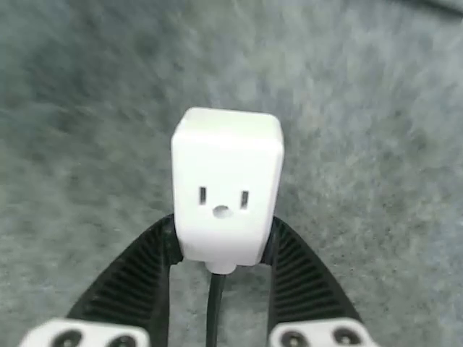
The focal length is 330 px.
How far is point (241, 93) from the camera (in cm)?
12.9
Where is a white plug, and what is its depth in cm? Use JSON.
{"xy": [228, 152], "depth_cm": 9.2}
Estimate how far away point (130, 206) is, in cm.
13.2
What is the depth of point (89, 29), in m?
0.121
